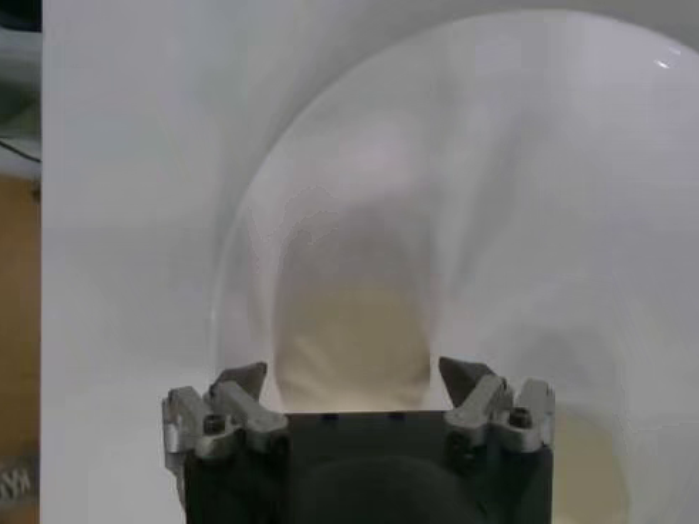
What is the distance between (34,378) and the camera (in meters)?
1.020

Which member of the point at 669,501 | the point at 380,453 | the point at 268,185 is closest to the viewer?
the point at 380,453

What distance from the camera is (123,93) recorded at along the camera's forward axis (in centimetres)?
25.1

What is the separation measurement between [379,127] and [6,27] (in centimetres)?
78.3

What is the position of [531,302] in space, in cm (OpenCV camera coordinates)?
(10.0, 2.2, 25.8)

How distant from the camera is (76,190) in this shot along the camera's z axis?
252 millimetres

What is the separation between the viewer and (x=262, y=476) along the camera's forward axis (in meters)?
0.136

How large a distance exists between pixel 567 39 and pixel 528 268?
11.5 centimetres

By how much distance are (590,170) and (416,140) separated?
0.310ft

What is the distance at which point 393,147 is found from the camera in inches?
9.52

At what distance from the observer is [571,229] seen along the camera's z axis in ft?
0.836

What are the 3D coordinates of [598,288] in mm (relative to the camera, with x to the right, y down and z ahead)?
(136, 14, 258)

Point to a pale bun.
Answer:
(353, 333)

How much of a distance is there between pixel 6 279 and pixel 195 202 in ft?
3.287

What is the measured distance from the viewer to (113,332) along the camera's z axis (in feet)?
0.839

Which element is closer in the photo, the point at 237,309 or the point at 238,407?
the point at 238,407

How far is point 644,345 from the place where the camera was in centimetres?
26.0
